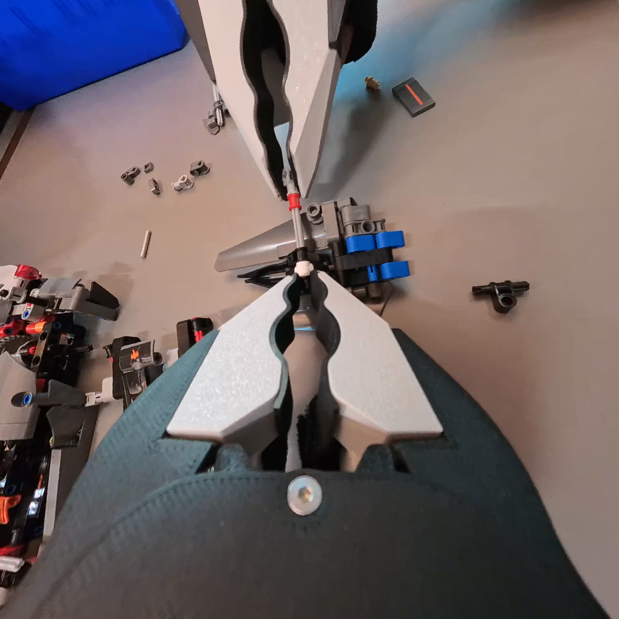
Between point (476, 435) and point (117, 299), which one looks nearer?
point (476, 435)

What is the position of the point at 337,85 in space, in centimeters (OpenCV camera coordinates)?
(2.2, -18.0, 21.7)

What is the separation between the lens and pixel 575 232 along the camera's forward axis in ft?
0.465

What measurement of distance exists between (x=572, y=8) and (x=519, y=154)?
0.396ft

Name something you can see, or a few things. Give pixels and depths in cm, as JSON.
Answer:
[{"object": "red bush", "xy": [294, 201], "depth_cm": 14.9}, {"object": "black connector", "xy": [501, 291], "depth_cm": 13.8}, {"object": "short white rod", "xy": [146, 244], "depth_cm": 21.9}, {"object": "thin grey axle", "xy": [298, 230], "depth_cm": 14.9}, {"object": "blue bin", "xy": [65, 25], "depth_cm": 27.0}]

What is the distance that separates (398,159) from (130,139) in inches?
10.48

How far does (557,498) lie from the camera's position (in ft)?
0.379

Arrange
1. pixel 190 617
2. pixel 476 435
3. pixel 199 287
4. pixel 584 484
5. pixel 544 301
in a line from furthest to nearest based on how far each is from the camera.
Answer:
pixel 199 287 → pixel 544 301 → pixel 584 484 → pixel 476 435 → pixel 190 617

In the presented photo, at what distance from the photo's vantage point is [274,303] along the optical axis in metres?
0.107

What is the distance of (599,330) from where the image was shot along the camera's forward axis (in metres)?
0.127

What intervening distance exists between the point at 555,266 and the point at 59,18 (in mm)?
475

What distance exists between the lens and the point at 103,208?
25.0 centimetres

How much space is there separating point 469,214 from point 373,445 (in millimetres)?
150

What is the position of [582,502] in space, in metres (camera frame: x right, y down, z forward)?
(0.107, 0.075, 0.113)

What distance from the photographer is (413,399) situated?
0.072 meters

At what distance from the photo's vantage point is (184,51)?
29.5 centimetres

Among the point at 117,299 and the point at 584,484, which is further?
the point at 117,299

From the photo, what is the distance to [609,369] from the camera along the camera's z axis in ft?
0.402
